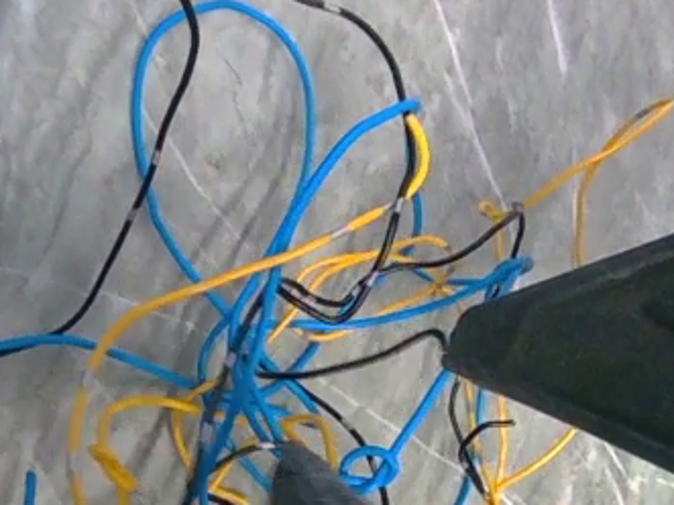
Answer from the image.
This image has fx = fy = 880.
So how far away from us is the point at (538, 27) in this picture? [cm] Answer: About 28.2 centimeters.
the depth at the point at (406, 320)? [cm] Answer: About 24.7 centimeters.
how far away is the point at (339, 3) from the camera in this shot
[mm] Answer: About 233 millimeters.
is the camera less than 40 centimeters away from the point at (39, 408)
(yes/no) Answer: Yes.
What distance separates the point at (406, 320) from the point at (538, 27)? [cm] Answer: About 9.9 centimeters.
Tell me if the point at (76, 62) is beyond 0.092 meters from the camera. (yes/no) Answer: Yes.
